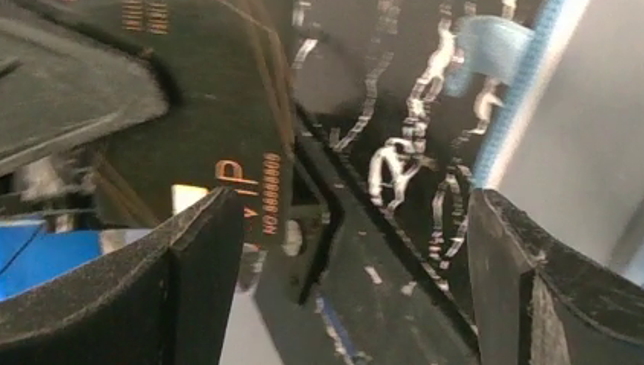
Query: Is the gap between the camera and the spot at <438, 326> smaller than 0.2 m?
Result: no
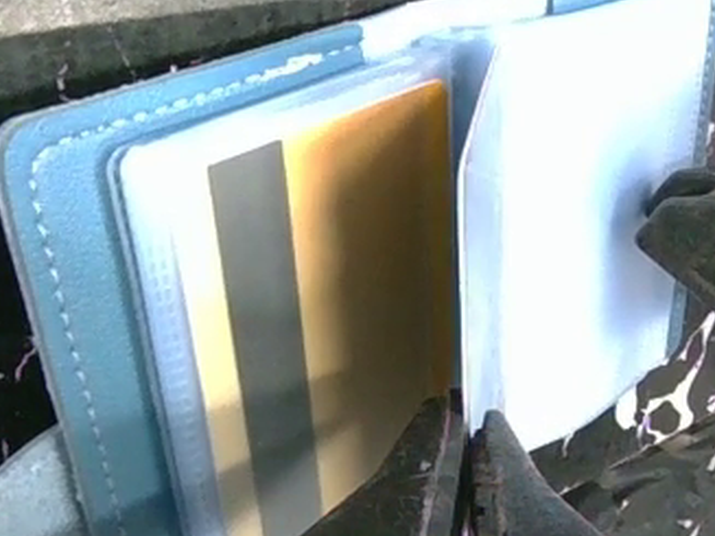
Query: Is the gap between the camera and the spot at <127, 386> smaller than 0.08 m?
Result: no
